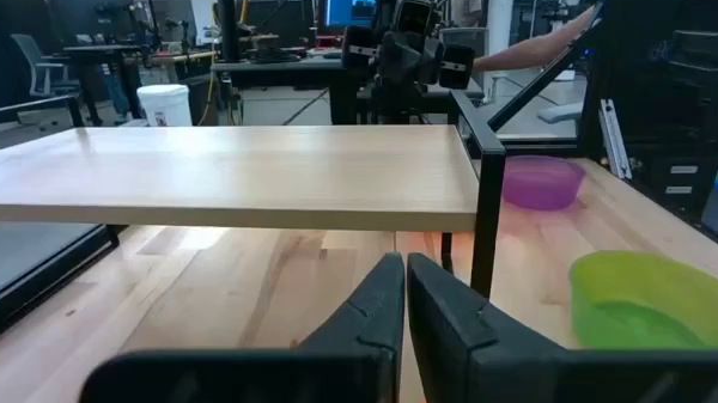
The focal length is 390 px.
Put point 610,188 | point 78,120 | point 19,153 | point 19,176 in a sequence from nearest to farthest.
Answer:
point 19,176 → point 19,153 → point 78,120 → point 610,188

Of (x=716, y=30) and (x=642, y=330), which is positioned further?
(x=716, y=30)

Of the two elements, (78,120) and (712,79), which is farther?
(712,79)

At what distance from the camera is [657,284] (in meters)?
0.324

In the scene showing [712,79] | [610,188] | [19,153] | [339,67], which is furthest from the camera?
[339,67]

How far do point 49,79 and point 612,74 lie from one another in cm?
608.0

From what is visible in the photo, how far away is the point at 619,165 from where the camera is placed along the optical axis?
2.129 ft

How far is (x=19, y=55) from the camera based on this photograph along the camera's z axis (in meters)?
4.639

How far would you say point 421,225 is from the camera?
0.649 feet

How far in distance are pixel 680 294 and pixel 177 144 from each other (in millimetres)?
441

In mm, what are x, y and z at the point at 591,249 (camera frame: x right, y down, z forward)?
(261, 54, 425)

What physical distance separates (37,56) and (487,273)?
6332 millimetres

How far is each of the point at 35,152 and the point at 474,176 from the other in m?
0.356

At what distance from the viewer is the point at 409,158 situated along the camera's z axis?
0.271 m

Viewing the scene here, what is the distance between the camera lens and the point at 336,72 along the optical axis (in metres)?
1.141

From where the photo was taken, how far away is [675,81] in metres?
0.675

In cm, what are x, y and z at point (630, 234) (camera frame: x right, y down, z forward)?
(32.3, 4.0, 45.0)

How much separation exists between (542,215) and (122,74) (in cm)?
527.8

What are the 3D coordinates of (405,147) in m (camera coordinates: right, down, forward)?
(0.035, -0.041, 0.293)

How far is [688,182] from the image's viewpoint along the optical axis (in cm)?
72.9

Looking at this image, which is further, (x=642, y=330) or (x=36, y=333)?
(x=36, y=333)

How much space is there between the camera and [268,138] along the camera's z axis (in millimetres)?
338

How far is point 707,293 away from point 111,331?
1.630 feet
